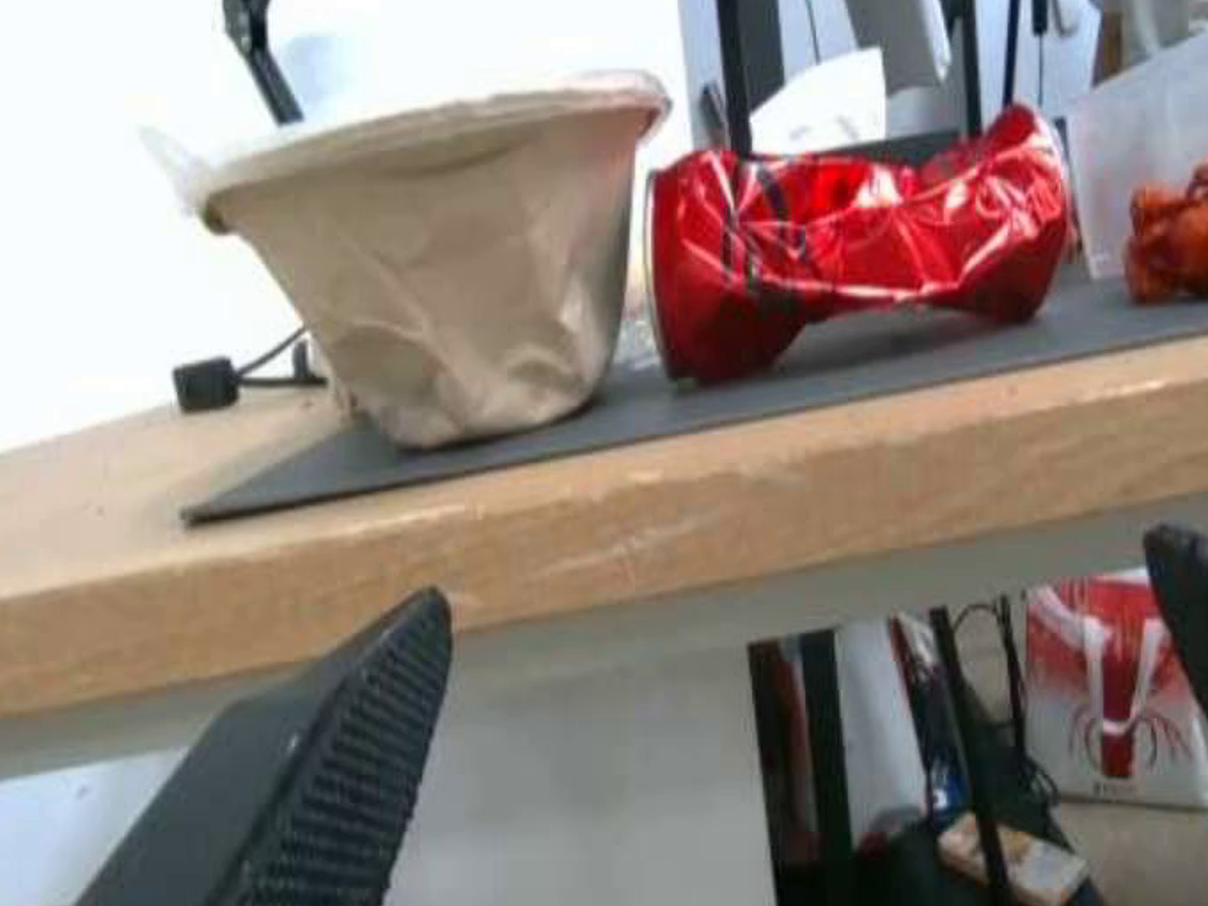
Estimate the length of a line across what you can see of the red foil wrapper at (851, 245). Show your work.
True span ≈ 12.8 cm
Endpoints: (651, 274), (1068, 215)
Span in the image = √((1068 − 651)² + (274 − 215)²) = 421 px
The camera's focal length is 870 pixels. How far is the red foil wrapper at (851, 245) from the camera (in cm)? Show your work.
Distance from the camera = focal length × true span ÷ span in the image = 870 × 12.8 ÷ 421 = 26.5 cm
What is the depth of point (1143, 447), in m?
0.194
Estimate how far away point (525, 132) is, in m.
0.205
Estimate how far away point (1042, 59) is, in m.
2.473
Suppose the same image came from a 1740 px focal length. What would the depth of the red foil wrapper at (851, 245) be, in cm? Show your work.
Distance from the camera = focal length × true span ÷ span in the image = 1740 × 12.8 ÷ 421 = 52.9 cm
